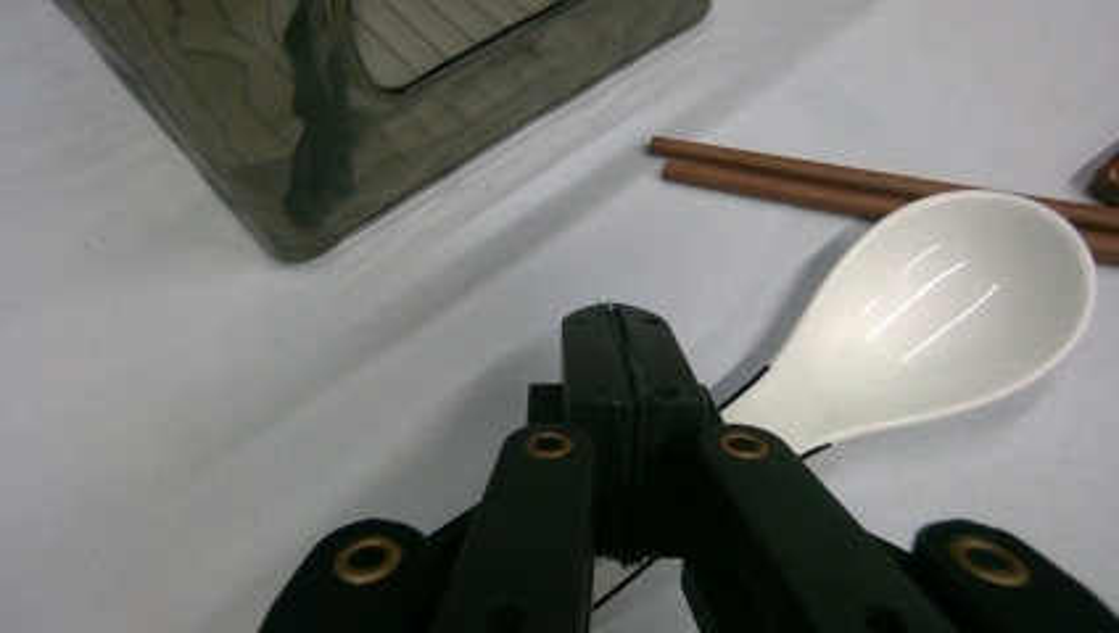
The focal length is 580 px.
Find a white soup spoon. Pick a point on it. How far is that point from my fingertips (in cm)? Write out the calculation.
Where the fingertips would meet: at (608, 354), depth ≈ 11.4 cm
White soup spoon: at (940, 309), depth ≈ 11.9 cm
Ahead = object depth - fingertip depth = 11.9 - 11.4 = 0.5 cm
Right of the fingertips ≈ 7.0 cm
Down from the fingertips ≈ -0.9 cm
Total distance = √(ahead² + right² + down²) = √(0.5² + 7.0² + (-0.9)²) = 7.1 cm
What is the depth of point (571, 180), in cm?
15.1
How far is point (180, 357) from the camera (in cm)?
12.8
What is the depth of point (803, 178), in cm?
14.8
